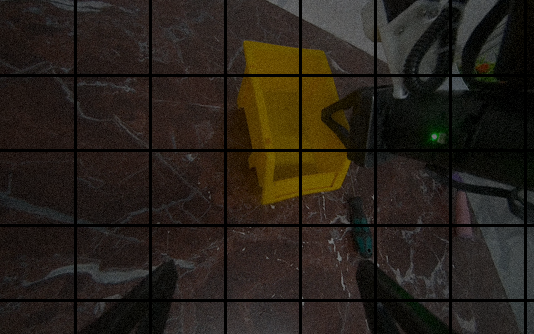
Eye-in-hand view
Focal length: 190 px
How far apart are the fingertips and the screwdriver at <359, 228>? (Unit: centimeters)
24.9
